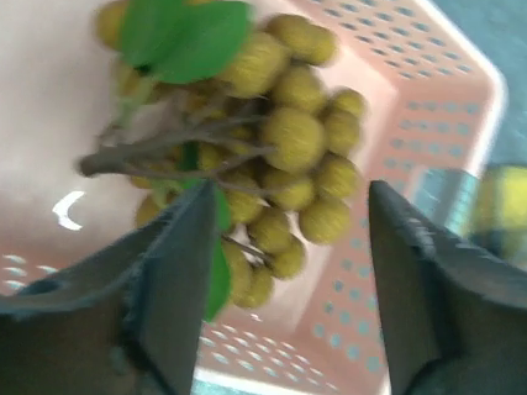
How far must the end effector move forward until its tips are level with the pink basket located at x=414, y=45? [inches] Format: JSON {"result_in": 6}
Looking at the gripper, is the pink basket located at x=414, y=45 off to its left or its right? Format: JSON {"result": "right"}
